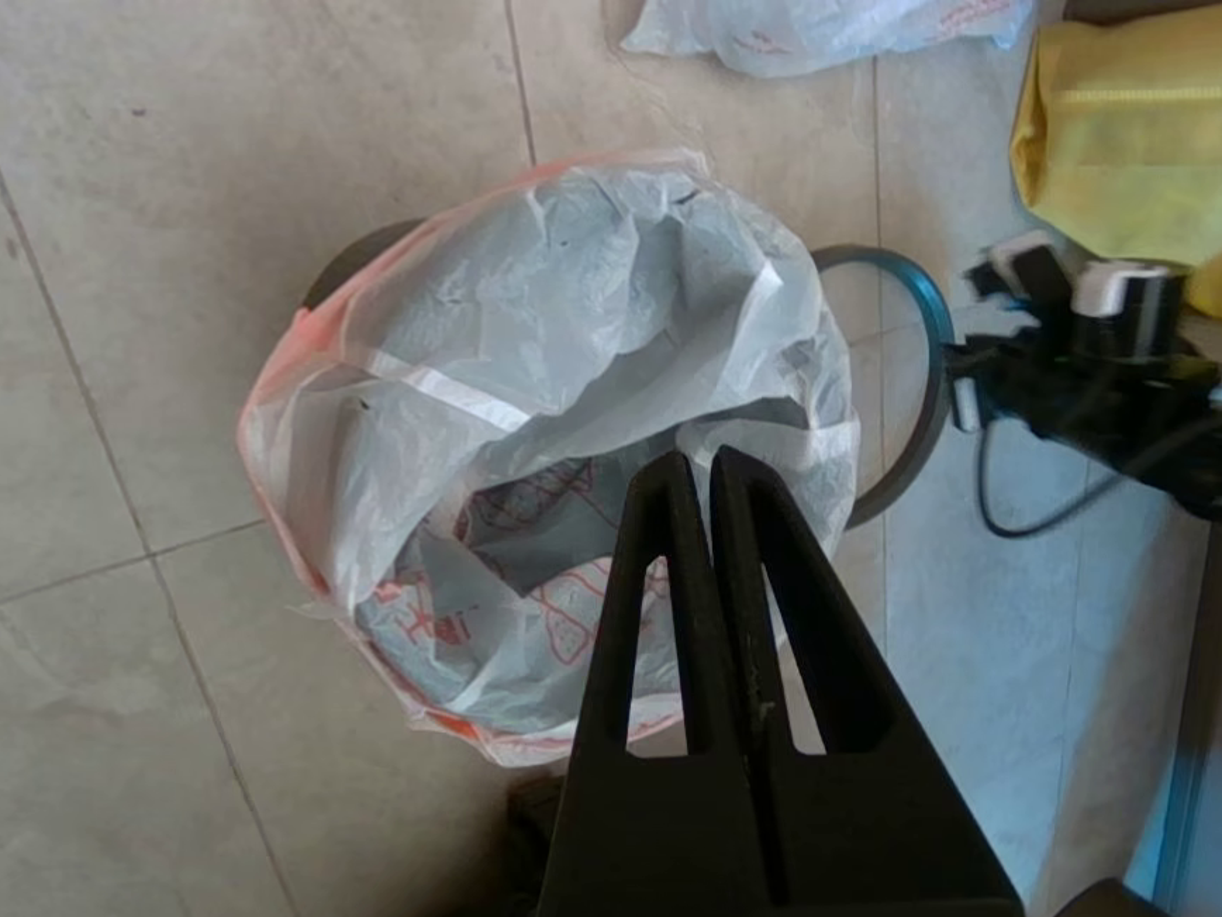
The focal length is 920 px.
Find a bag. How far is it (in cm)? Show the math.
Pixel: (586, 328)
Endpoints: (336, 608), (803, 245)
Size in pixels = sqrt((803 - 336)^2 + (608 - 245)^2) = 591 px
Physical size: about 24.4 cm
Distance = focal length * physical size / size in pixels = 920 * 24.4 / 591 = 38.0 cm
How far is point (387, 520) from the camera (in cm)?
34.8
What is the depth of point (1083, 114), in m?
0.742
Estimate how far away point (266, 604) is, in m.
0.627
